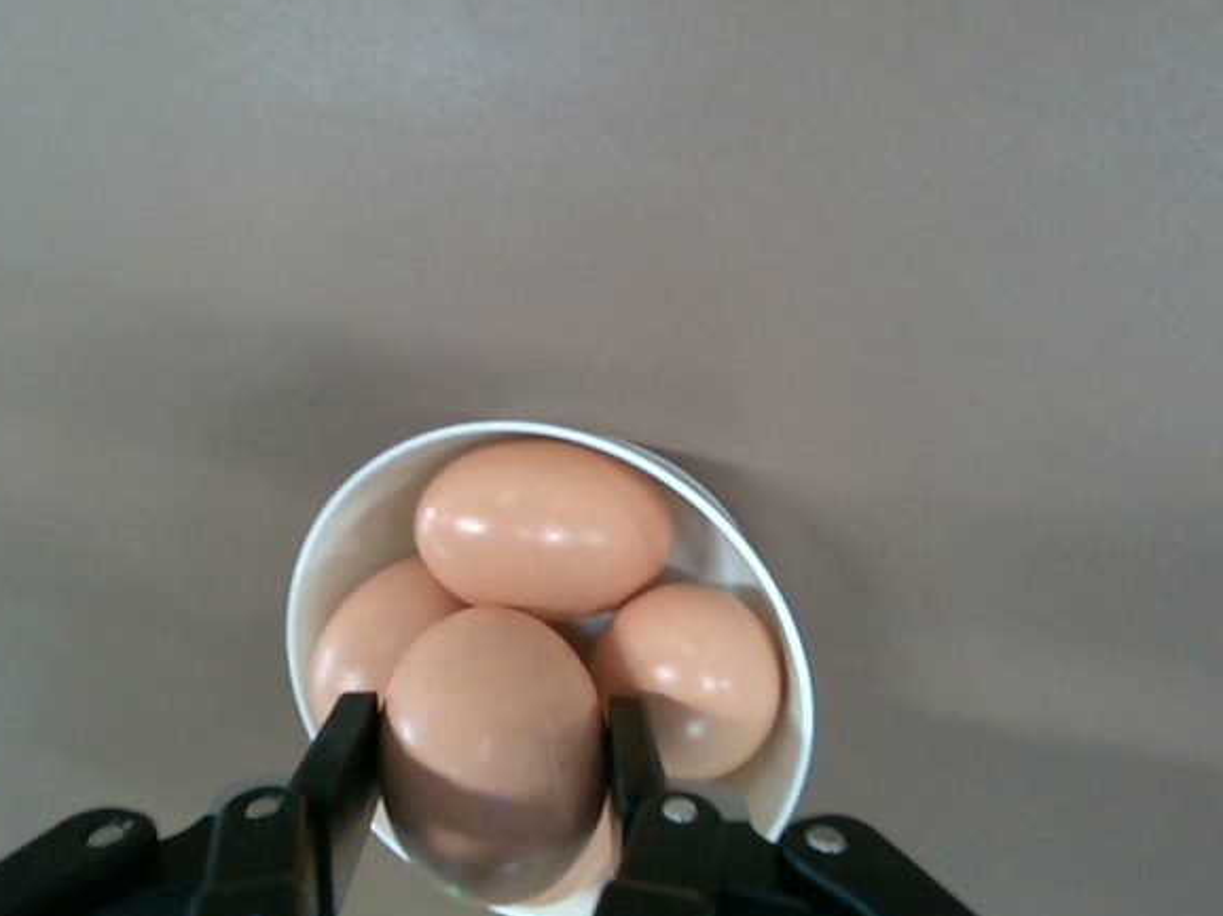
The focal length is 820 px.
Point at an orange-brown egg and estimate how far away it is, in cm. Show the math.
Pixel: (542, 525)
Edge pixels: (420, 503), (667, 552)
Size in the image = sqrt((667 - 420)**2 + (552 - 503)**2) = 252 px
Physical size ~ 5.5 cm
Depth = focal length * physical size / size in the image = 820 * 5.5 / 252 = 17.9 cm
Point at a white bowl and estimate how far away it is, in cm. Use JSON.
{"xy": [364, 525], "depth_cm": 19.3}
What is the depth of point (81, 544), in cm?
27.1
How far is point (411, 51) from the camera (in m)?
0.201
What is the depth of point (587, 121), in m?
0.192
